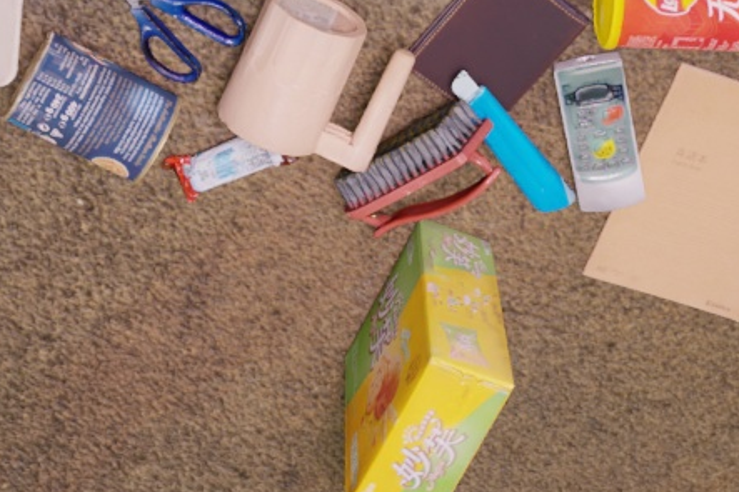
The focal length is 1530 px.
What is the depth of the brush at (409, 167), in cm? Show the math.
Edge pixels: (348, 217), (490, 124)
True size parallel to the image plane ≈ 13.3 cm
Size in the image = √((490 - 348)² + (217 - 124)²) = 170 px
Distance from the camera = focal length × true size / size in the image = 1530 × 13.3 / 170 = 119.7 cm
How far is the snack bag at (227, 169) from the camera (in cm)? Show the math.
Edge pixels: (186, 198), (288, 157)
True size parallel to the image plane ≈ 8.7 cm
Size in the image = √((288 - 186)² + (198 - 157)²) = 110 px
Distance from the camera = focal length × true size / size in the image = 1530 × 8.7 / 110 = 121.0 cm
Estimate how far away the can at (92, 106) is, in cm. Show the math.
Edge pixels: (28, 76), (162, 145)
True size parallel to the image plane ≈ 11.3 cm
Size in the image = √((162 - 28)² + (145 - 76)²) = 151 px
Distance from the camera = focal length × true size / size in the image = 1530 × 11.3 / 151 = 114.5 cm
